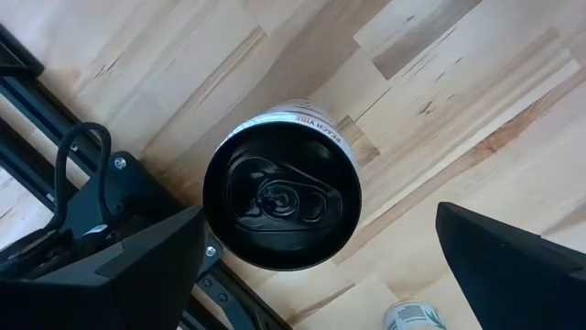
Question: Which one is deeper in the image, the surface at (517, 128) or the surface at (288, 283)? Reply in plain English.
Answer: The surface at (288, 283).

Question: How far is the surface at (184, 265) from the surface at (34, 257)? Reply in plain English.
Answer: About 130 mm, straight-line.

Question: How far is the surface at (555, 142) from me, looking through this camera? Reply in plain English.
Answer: That's 241 mm.

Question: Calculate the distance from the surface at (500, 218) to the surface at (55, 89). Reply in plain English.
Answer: My estimate is 410 mm.

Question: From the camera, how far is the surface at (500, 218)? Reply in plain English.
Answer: 262 mm or so.

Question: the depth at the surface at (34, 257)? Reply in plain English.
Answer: It's 159 mm away.

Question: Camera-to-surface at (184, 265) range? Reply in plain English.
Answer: Close to 88 mm.

